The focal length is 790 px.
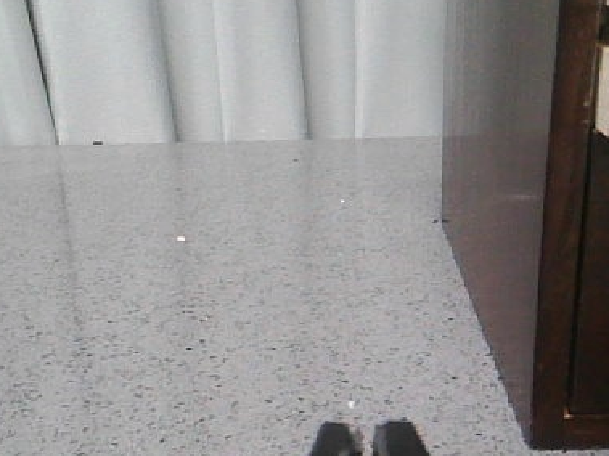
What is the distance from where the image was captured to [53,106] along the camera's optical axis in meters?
0.74

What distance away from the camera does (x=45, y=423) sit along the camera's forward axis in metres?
0.31

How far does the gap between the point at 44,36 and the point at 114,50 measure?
0.06 metres

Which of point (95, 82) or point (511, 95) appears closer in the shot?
point (511, 95)

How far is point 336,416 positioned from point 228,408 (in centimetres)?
4.3

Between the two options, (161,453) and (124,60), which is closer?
(161,453)

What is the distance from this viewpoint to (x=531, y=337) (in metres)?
0.27

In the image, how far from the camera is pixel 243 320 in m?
0.39

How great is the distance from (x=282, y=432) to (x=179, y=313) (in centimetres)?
12.0

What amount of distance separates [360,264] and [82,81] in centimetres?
38.8

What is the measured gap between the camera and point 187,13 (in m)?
0.71

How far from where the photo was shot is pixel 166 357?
356mm

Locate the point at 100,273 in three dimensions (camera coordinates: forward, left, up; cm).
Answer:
(45.2, 11.3, -2.6)

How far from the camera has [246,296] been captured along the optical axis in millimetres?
414

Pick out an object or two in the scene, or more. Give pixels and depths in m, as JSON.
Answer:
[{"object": "white curtain", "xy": [172, 12], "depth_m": 0.713}]

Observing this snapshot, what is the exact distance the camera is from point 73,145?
751 mm

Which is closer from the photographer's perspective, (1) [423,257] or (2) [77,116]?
(1) [423,257]

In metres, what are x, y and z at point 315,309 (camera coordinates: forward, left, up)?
(0.396, -0.006, -0.041)
